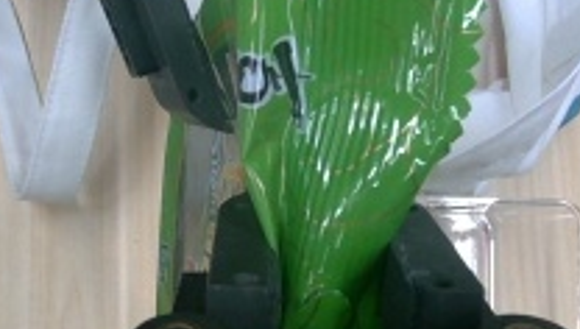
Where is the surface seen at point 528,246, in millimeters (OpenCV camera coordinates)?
(126, 44, 323)

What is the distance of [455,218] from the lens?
0.318 m

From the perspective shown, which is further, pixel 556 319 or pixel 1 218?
pixel 556 319

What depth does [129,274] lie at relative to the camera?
300mm

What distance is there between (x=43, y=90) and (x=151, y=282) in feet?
0.371

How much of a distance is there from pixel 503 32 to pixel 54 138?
0.213 meters

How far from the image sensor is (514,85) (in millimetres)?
262

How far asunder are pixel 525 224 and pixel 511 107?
91mm

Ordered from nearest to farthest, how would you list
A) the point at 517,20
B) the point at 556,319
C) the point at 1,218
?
the point at 517,20 < the point at 1,218 < the point at 556,319

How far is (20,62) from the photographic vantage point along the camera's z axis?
0.306m

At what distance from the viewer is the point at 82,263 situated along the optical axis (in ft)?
0.979

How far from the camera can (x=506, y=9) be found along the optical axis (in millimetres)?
277

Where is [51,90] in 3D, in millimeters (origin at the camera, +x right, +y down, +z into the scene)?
(-98, -30, 245)

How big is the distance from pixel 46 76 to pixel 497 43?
0.742 feet

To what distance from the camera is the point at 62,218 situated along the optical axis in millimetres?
300

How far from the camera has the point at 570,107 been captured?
0.270 metres
